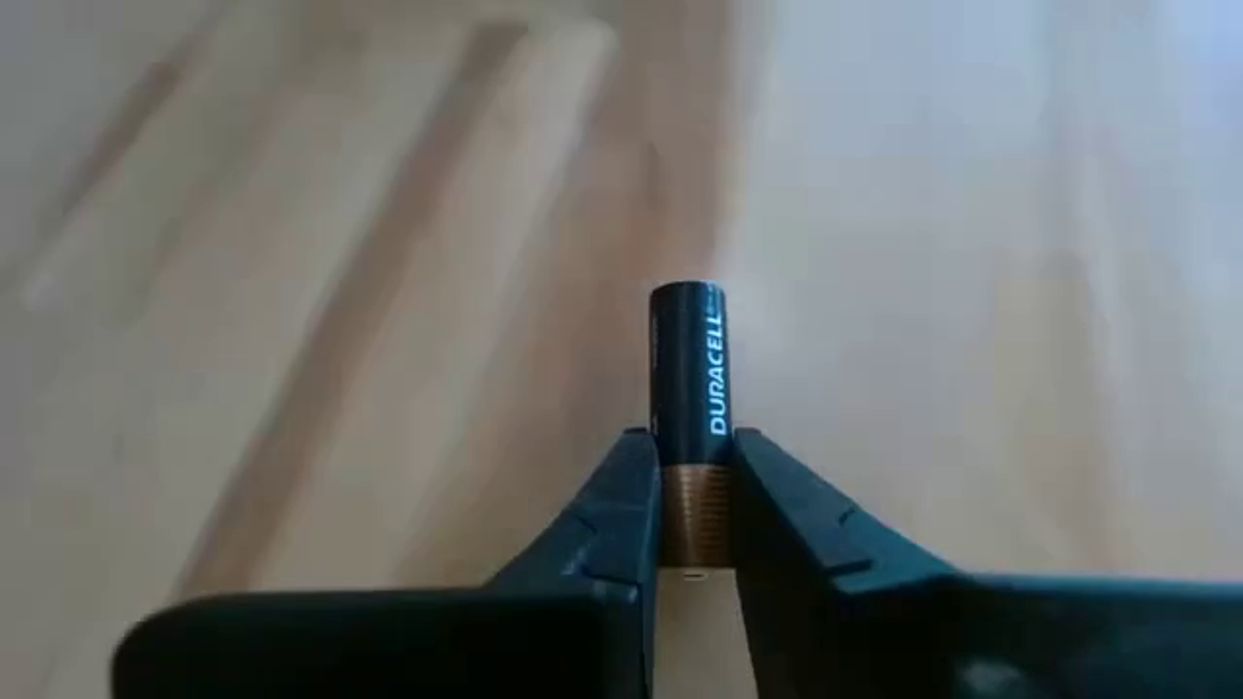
[request] How wide must the gripper open to fit around the black-and-copper battery @ 692,410? Say it as you would aloud.
[reply] Thirteen millimetres.
[request] Guess the length of the black-and-copper battery @ 692,410. Say it as you would aloud.
[reply] Forty-six millimetres.
[request] Compute the depth of the black-and-copper battery @ 692,410 in camera coordinates. Say it as you would aloud.
[reply] One hundred millimetres.
